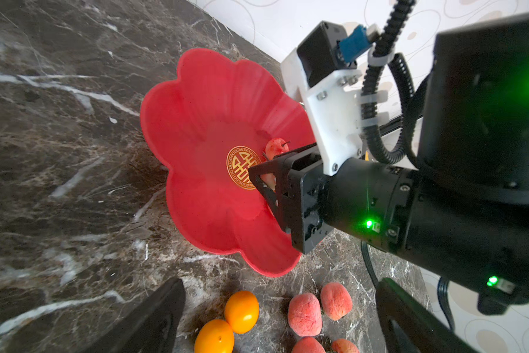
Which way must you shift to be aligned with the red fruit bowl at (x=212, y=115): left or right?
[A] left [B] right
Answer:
[A] left
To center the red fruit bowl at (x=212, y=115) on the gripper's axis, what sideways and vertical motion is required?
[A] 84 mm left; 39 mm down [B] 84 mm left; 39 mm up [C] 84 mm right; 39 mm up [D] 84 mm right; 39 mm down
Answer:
[B] 84 mm left; 39 mm up
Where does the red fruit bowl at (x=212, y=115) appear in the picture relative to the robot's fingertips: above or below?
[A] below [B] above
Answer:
[B] above
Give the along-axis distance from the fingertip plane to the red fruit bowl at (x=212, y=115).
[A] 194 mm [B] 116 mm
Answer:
[A] 194 mm
